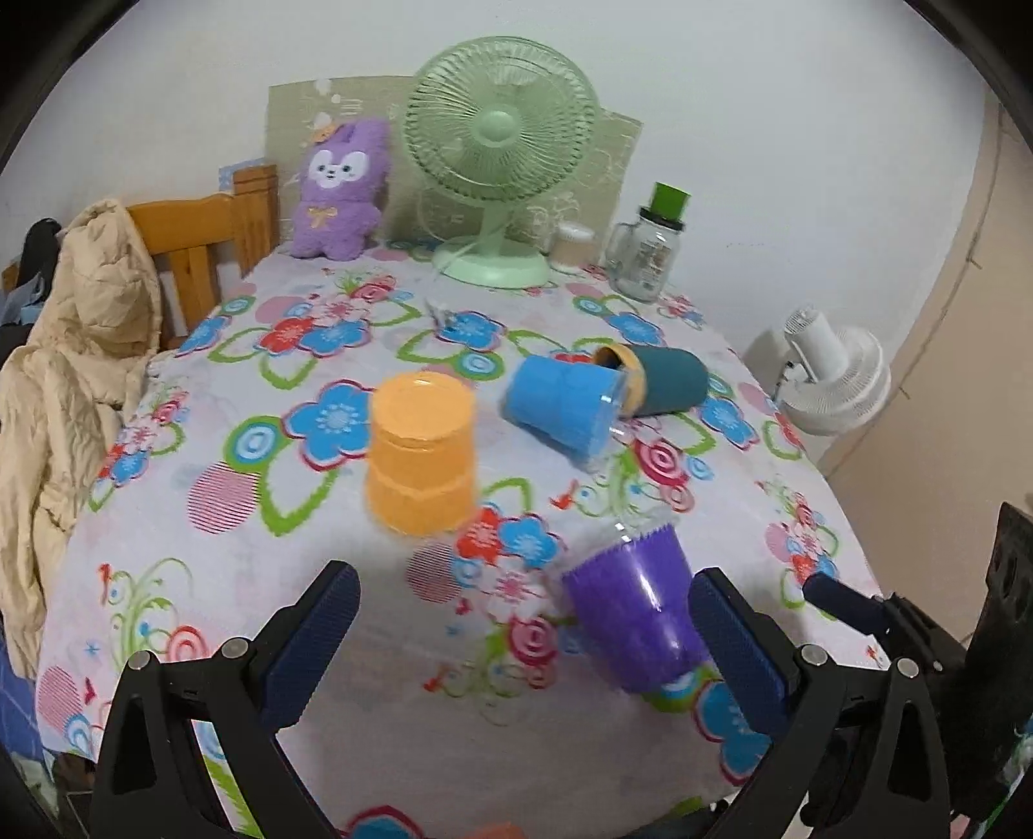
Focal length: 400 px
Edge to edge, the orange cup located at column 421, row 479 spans 55 mm.
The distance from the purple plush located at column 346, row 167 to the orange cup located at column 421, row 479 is 494 mm.
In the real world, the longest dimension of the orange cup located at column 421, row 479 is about 90 mm.
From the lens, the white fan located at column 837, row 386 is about 613 mm away.
